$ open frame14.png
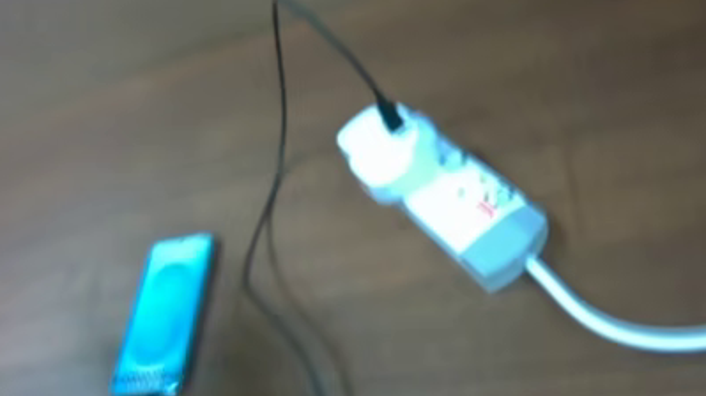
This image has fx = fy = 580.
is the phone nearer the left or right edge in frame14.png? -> Left.
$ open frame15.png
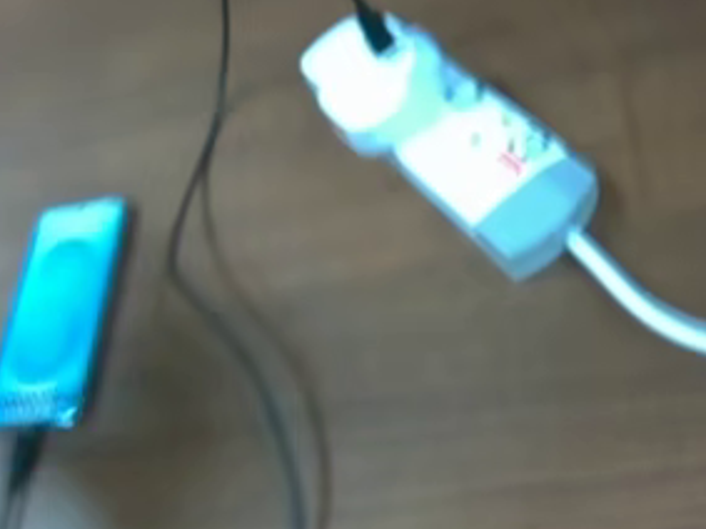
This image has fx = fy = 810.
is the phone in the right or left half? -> Left.
